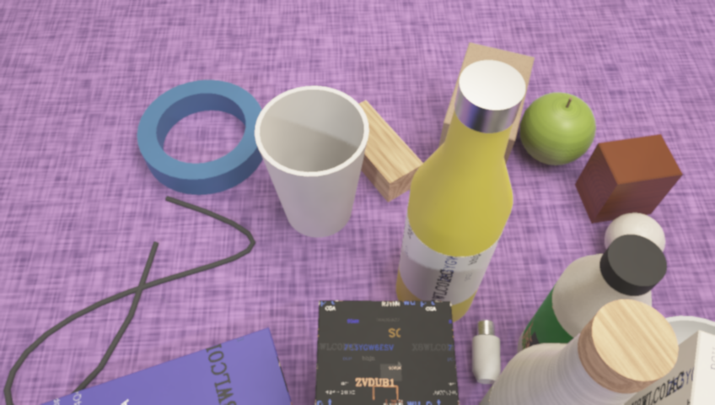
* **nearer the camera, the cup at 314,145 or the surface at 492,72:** surface at 492,72
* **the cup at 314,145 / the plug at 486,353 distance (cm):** 20.3
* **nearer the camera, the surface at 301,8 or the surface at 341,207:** surface at 341,207
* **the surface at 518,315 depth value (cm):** 47.0
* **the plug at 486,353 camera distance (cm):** 43.5
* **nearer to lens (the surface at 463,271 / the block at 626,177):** surface at 463,271
